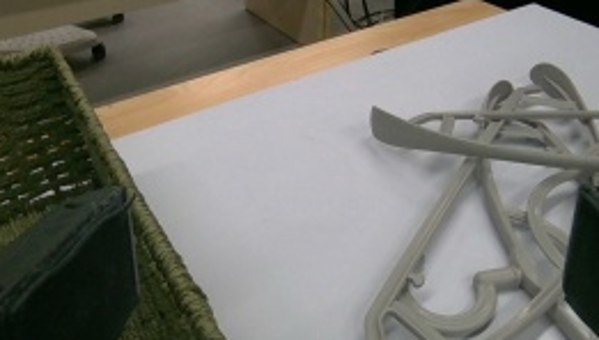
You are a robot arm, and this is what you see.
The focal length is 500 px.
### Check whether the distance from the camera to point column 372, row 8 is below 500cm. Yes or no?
Yes

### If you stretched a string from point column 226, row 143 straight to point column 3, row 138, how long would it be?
~17.0cm

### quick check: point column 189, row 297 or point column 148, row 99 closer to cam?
Point column 189, row 297

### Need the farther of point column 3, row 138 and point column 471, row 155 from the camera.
Point column 471, row 155

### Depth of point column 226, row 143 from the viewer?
~43.6cm

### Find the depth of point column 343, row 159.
~41.9cm

